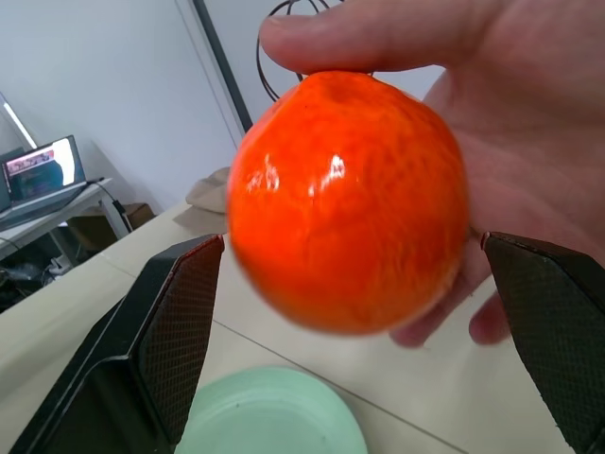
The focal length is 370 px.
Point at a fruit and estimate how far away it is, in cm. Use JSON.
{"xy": [347, 207], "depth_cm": 8.0}
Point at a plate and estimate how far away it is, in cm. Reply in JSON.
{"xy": [263, 410], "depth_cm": 31.0}
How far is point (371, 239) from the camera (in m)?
0.082
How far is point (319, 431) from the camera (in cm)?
27.7
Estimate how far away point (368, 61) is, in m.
0.097
